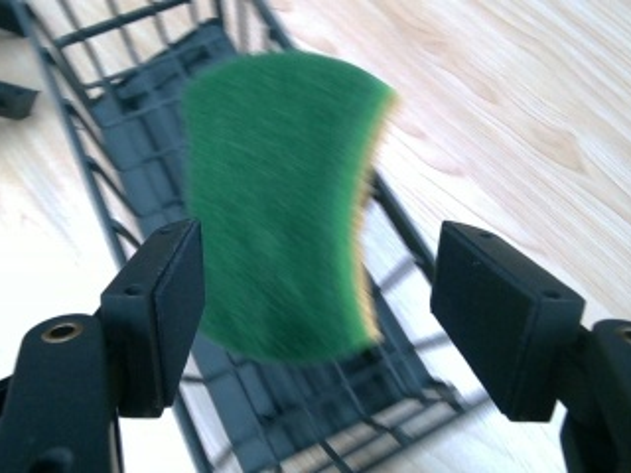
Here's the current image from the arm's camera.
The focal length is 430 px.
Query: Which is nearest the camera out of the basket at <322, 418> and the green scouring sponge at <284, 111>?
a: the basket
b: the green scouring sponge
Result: b
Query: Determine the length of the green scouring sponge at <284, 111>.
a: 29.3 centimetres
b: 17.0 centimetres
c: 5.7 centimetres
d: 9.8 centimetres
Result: d
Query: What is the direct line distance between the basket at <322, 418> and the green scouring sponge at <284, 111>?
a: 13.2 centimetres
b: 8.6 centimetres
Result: a
